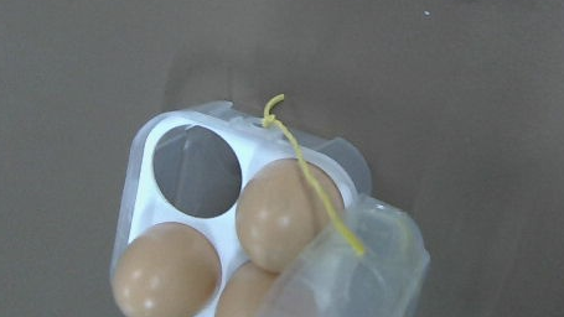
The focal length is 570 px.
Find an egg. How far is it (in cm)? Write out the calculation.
Pixel: (166, 277)
Edge pixels: (132, 243), (199, 310)
Apparent size = √((199 - 132)² + (310 - 243)²) = 95 px
Physical size ≈ 4.0 cm
Depth = focal length × physical size / apparent size = 570 × 4.0 / 95 = 24.0 cm
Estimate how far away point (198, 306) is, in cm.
24.2
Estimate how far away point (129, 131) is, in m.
0.29
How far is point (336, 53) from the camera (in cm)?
25.5
